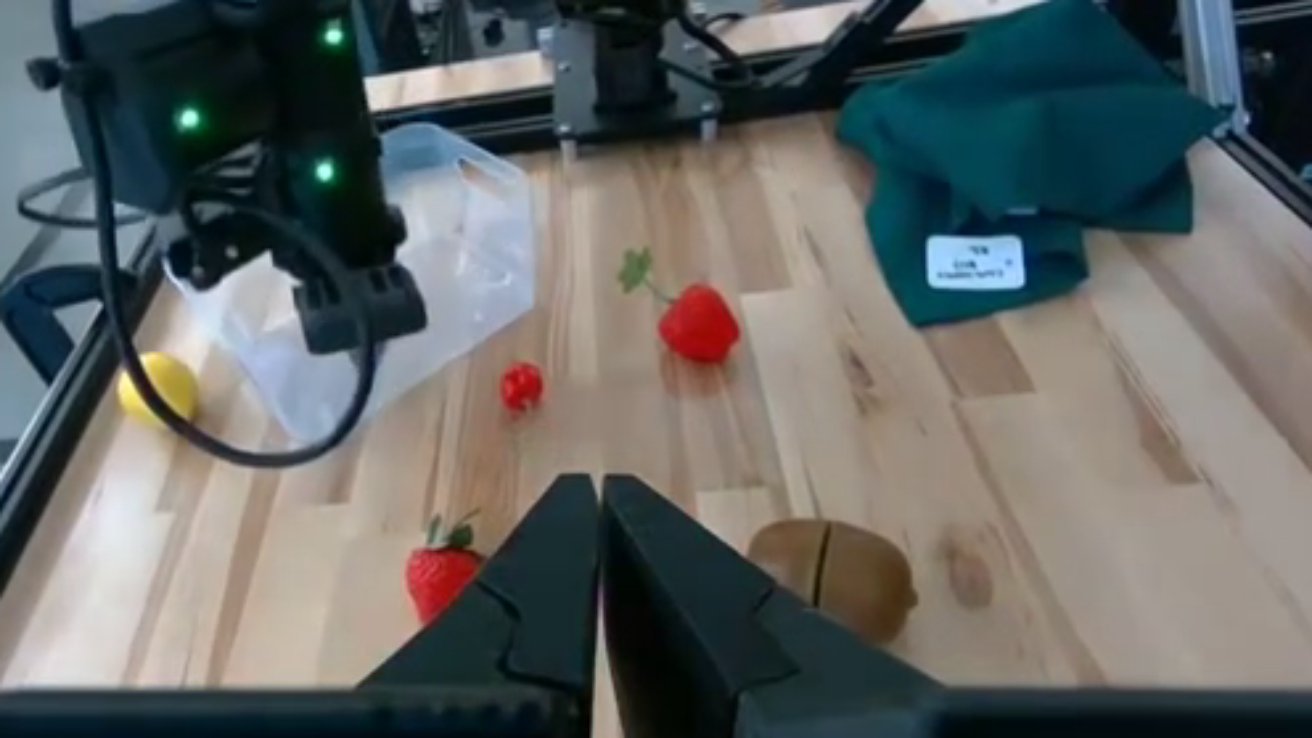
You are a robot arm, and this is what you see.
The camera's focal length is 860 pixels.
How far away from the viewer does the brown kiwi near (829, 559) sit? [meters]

It's about 0.337 m away.

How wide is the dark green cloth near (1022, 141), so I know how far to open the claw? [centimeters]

Around 20.0 cm, I'd say.

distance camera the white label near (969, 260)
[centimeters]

About 50.3 cm.

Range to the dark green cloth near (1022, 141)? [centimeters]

I'd say 50.1 cm.

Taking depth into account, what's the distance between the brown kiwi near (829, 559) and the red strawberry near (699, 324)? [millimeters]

About 170 mm apart.

